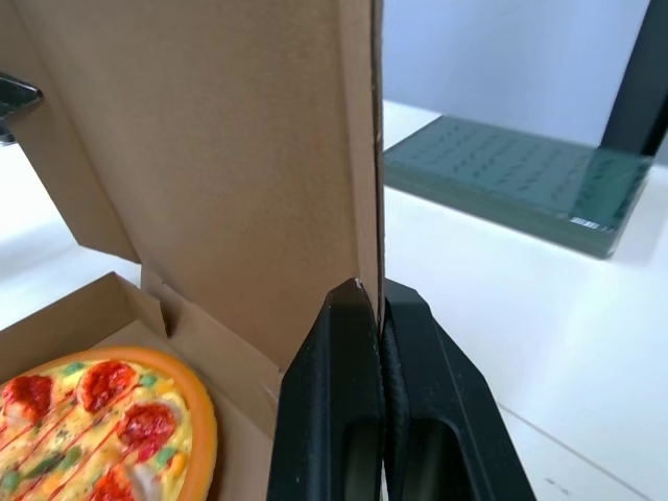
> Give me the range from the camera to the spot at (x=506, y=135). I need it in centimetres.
Roughly 50.5 cm from the viewpoint.
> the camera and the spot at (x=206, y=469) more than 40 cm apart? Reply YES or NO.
NO
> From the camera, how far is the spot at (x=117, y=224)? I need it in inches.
Approximately 11.3 in.
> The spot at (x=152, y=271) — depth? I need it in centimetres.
The camera is 29.9 cm from the spot at (x=152, y=271).
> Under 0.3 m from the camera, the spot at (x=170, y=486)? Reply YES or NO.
YES
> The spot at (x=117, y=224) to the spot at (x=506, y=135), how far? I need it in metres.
Around 0.448 m.
